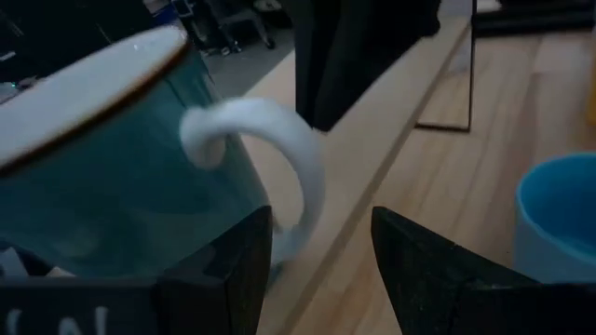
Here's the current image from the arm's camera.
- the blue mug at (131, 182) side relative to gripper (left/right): left
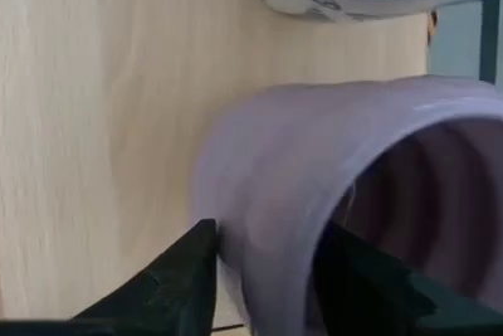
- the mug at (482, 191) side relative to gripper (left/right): right
